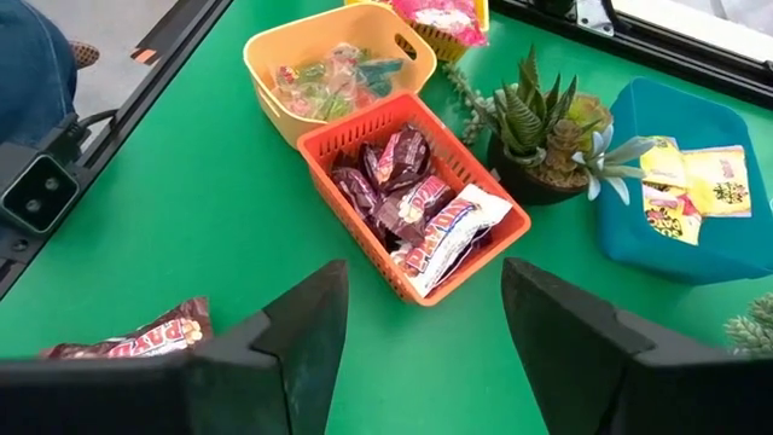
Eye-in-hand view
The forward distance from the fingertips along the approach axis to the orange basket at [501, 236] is 0.184 m.
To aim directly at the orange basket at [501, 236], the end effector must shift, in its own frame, down.
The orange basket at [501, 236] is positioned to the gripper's right.
